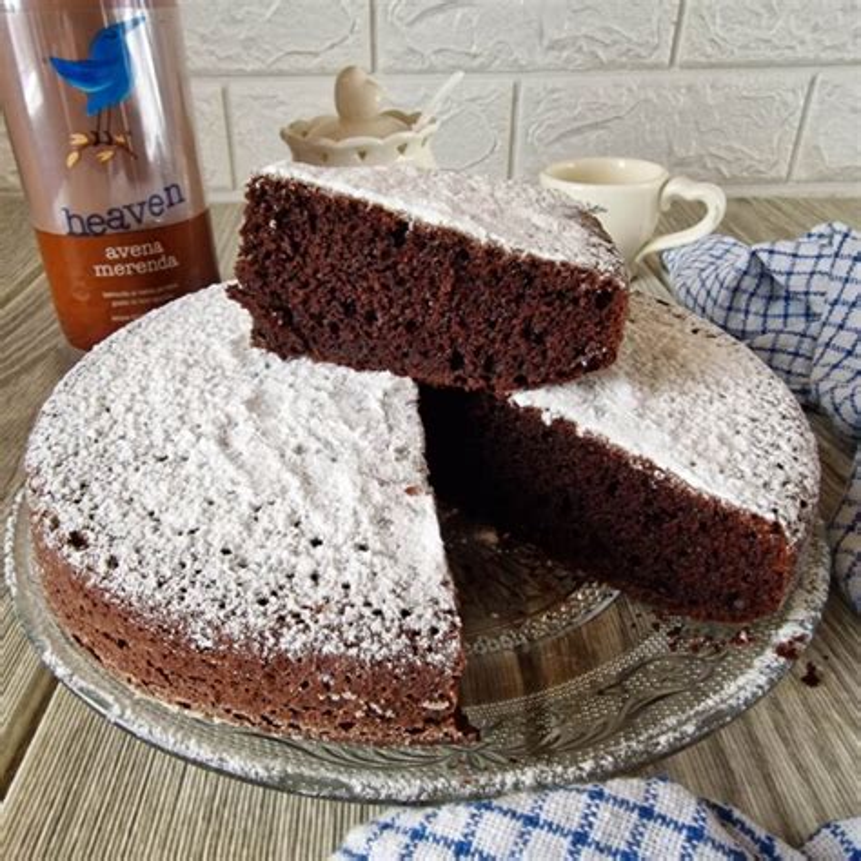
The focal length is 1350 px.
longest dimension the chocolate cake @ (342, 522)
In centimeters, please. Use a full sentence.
The estimated length of the chocolate cake @ (342, 522) is 23.9 centimetres.
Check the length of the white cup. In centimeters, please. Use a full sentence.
Based on the photo, the length of the white cup is estimated at 8.2 centimetres.
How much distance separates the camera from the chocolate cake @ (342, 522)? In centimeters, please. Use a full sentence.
In this image, the depth of the chocolate cake @ (342, 522) is roughly 38.8 centimetres.
